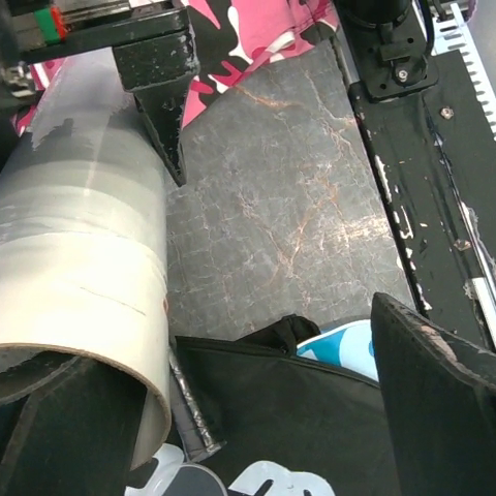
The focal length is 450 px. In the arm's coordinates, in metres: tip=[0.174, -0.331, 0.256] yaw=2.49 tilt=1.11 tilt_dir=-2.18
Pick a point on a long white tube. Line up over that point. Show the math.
Long white tube: pixel (53, 284)
Spot straight below the gripper: (288, 331)
Error right in the picture ≈ -0.045 m
Error up in the picture ≈ 0.001 m
Picture right, in the arm's axes = (cos(yaw), sin(yaw)) = (cos(2.49), sin(2.49)) = (-0.795, 0.606)
Picture up, in the arm's axes = (-sin(yaw), cos(yaw)) = (-0.606, -0.795)
Move = error right × picture right + error up × picture up = -0.045 × (-0.795, 0.606) + 0.001 × (-0.606, -0.795) = (0.035, -0.028) m
New position = tip + move = (0.174, -0.331) + (0.035, -0.028) = (0.209, -0.359) m
Distance to move = √(0.035² + (-0.028)²) = 0.045 m
Lined up already (within 0.02 m)? 0.045 ≥ 0.02, so no
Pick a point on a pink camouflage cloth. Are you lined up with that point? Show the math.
Pink camouflage cloth: pixel (253, 33)
Spot straight below the gripper: (288, 331)
Error right in the picture ≈ -0.026 m
Error up in the picture ≈ 0.273 m
Picture right, in the arm's axes = (cos(yaw), sin(yaw)) = (cos(2.49), sin(2.49)) = (-0.795, 0.606)
Picture up, in the arm's axes = (-sin(yaw), cos(yaw)) = (-0.606, -0.795)
Move = error right × picture right + error up × picture up = -0.026 × (-0.795, 0.606) + 0.273 × (-0.606, -0.795) = (-0.145, -0.233) m
New position = tip + move = (0.174, -0.331) + (-0.145, -0.233) = (0.029, -0.564) m
Distance to move = √((-0.145)² + (-0.233)²) = 0.274 m
Lined up (within 0.02 m)? 0.274 ≥ 0.02, so no
